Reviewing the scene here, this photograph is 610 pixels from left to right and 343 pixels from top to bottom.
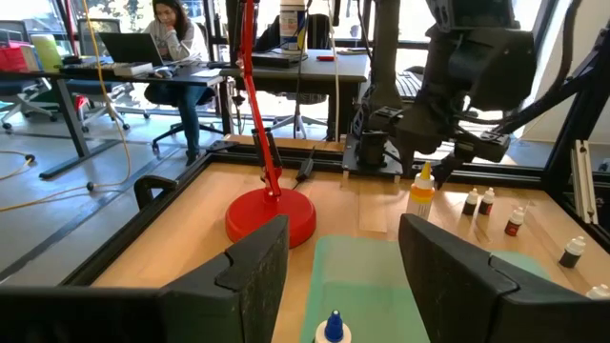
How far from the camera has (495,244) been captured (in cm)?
47.6

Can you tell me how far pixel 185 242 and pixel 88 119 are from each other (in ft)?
11.784

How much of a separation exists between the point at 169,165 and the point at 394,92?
92.98 inches

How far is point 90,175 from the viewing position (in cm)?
236.4

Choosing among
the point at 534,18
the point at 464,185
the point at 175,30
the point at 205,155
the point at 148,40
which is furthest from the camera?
the point at 534,18

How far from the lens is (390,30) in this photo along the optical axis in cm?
55.2

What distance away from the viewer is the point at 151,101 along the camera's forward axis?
230.6cm

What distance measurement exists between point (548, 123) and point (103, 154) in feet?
13.069

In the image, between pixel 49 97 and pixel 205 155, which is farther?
pixel 49 97

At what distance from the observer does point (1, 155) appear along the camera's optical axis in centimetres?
262.3

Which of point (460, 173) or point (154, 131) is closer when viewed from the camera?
point (460, 173)

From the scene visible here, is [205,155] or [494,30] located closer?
[494,30]

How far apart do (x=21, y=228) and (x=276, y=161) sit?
6.885 feet

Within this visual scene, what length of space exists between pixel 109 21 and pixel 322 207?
352.7 centimetres

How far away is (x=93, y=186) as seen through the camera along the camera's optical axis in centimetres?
222.7

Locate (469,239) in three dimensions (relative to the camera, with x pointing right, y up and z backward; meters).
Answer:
(0.255, -0.103, -0.484)

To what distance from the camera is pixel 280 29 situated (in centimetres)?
121.3

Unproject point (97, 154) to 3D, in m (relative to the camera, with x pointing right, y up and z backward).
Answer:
(-1.852, 0.172, -2.698)

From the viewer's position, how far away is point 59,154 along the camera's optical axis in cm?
267.3

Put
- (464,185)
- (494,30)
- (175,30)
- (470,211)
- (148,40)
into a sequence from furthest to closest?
(175,30), (148,40), (464,185), (470,211), (494,30)

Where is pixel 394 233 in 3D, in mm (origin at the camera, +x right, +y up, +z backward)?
(140, -96, -498)

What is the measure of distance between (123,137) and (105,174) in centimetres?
61.8

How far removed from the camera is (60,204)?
79.12 inches
